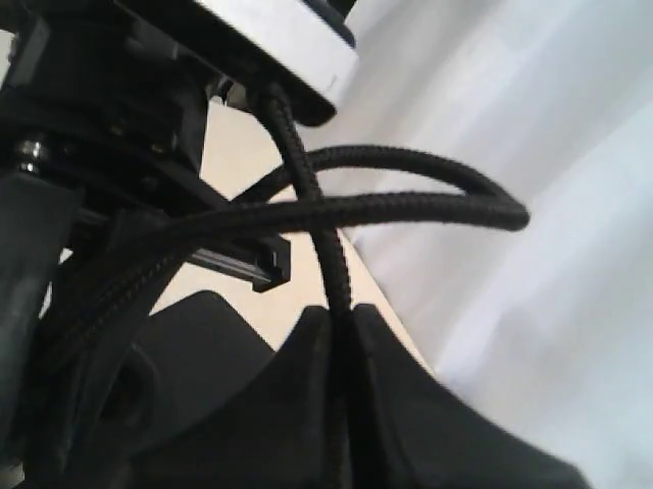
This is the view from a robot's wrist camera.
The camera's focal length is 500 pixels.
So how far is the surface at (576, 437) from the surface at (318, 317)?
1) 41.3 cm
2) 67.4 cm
1

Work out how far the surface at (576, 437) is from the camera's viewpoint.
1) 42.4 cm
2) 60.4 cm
1

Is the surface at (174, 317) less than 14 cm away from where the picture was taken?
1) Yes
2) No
2

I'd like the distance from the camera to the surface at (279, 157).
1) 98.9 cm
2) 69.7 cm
2

